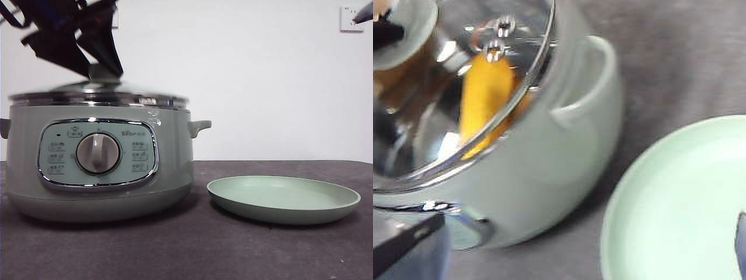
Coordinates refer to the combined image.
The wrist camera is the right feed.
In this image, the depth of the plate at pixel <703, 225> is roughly 377 mm.
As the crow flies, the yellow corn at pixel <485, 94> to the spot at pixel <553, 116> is 120 mm.
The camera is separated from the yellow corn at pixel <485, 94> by 449 mm.
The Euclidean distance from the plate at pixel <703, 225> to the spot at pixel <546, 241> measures 143 mm.
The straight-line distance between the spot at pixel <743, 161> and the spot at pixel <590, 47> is 153 mm.
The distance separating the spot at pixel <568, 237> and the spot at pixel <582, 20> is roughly 188 mm.
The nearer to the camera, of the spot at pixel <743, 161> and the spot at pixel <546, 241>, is the spot at pixel <743, 161>.
